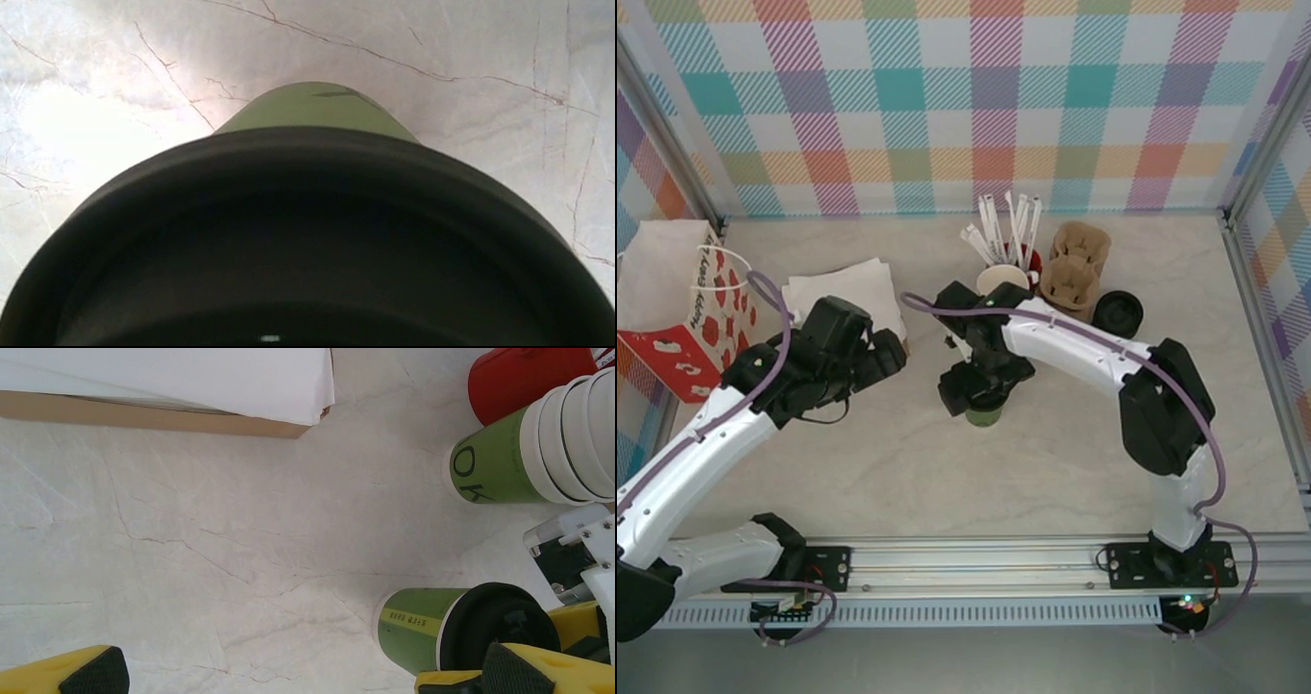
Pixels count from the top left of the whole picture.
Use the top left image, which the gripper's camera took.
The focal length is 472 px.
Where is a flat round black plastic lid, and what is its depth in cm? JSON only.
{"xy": [317, 281], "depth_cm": 4.7}
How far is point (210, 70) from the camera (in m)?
0.156
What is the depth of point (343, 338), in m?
0.045
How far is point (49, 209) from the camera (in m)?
0.181
